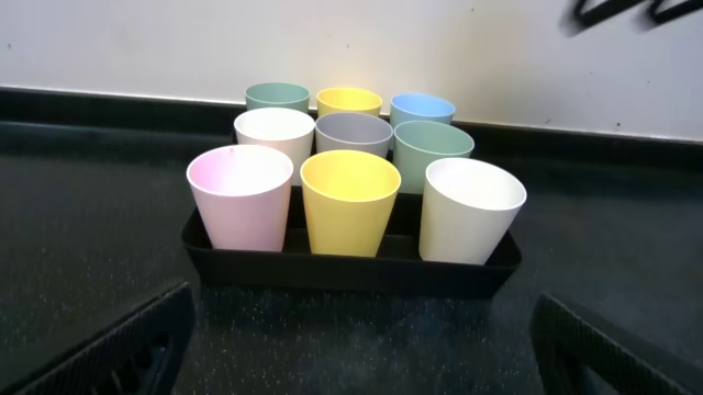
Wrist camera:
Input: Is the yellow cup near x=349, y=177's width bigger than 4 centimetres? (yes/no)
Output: yes
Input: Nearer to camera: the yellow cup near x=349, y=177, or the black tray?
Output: the black tray
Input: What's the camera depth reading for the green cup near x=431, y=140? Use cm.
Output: 40.5 centimetres
